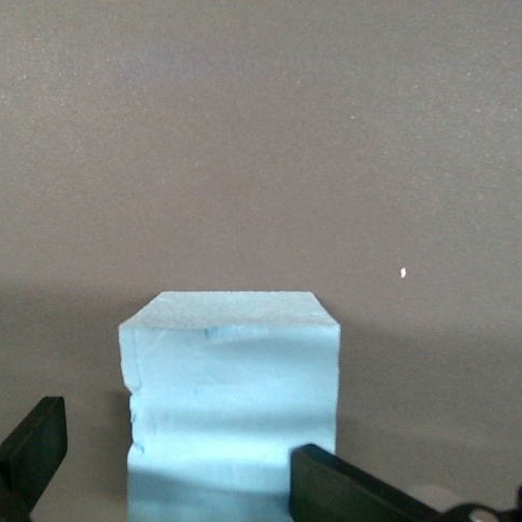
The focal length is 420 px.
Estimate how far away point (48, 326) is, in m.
0.173
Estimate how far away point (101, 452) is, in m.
0.177
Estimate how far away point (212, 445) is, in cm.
12.0
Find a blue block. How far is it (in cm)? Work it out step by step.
Location: (230, 402)
Edges: (129, 406), (336, 406)
Apparent size = 336 - 129 = 207 px
Physical size ~ 5.9 cm
Depth = focal length * physical size / apparent size = 420 * 5.9 / 207 = 12.0 cm
